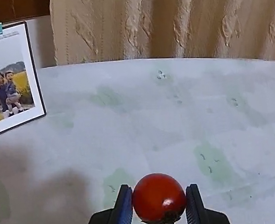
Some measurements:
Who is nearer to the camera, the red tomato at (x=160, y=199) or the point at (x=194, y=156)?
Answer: the red tomato at (x=160, y=199)
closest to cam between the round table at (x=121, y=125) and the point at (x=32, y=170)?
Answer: the point at (x=32, y=170)
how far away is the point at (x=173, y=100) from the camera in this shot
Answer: 40.3 cm
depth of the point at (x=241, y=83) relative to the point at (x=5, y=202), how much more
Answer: 23.0 cm
